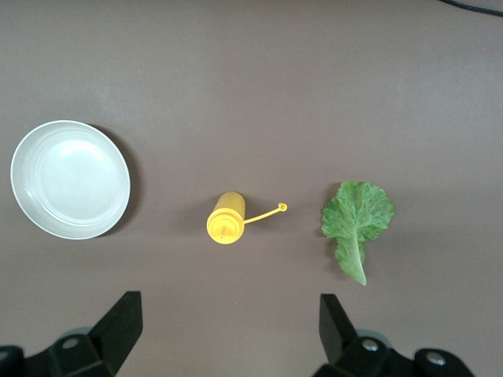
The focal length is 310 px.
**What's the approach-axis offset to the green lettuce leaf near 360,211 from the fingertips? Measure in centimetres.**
~33.7 centimetres

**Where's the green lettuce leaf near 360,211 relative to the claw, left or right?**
right

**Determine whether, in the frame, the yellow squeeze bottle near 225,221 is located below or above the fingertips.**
above

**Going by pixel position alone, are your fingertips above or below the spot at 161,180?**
below

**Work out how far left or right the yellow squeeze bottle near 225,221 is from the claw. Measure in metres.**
left 0.021 metres

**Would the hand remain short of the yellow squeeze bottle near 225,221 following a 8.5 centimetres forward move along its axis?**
yes

